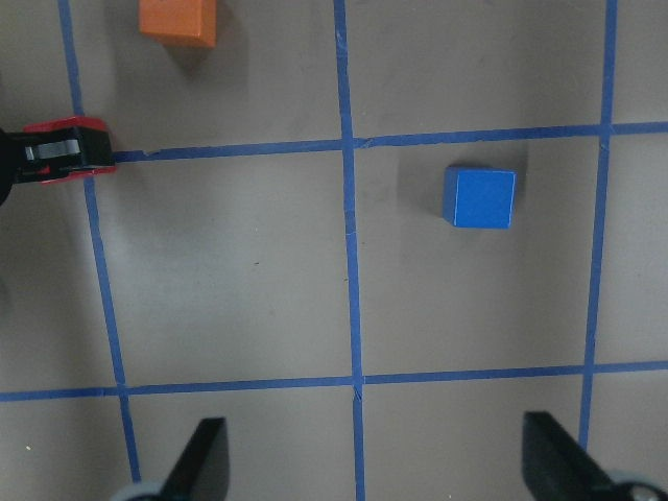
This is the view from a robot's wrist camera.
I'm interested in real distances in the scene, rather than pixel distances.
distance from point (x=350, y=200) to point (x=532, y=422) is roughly 33.9 cm
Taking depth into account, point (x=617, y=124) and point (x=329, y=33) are 27.6 cm apart.
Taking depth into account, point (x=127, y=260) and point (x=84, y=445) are 21.8 cm apart.
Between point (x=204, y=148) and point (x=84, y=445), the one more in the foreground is point (x=204, y=148).
